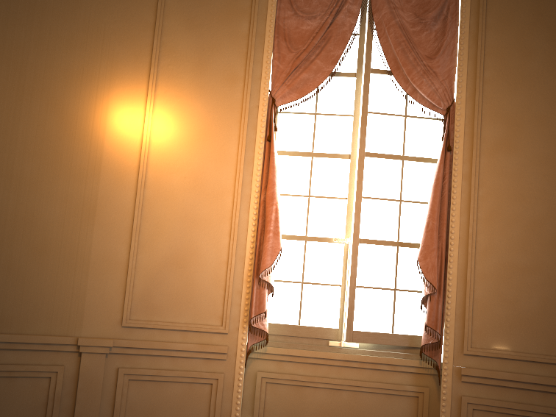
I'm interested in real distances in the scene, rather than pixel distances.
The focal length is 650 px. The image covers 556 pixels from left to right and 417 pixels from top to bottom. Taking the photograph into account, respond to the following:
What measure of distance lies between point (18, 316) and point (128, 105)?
1529mm

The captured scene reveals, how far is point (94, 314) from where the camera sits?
4212 mm

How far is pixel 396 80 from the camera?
182 inches

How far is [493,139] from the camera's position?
14.2 ft

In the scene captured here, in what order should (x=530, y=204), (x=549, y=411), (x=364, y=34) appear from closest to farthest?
(x=549, y=411), (x=530, y=204), (x=364, y=34)

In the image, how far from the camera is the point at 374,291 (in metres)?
4.52

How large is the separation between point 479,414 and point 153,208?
8.22ft

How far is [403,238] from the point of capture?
458 cm

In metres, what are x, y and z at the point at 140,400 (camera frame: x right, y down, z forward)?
(-0.89, 1.25, 4.25)

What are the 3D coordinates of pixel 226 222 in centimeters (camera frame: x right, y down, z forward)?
(-36, 10, 450)

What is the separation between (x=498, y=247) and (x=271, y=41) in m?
2.13

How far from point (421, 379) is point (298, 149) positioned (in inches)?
73.3

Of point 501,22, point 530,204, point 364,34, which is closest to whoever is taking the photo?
point 530,204

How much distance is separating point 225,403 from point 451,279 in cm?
172

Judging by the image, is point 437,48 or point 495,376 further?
point 437,48

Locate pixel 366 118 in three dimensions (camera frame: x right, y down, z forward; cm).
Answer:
(64, -64, 467)

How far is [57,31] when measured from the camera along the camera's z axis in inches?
169

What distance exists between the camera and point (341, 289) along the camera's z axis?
4.62 metres

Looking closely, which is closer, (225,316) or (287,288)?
(225,316)

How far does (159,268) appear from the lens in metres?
4.37

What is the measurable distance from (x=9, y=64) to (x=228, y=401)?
257 cm

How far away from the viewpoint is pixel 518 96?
4308 millimetres

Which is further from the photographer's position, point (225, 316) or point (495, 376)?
point (225, 316)
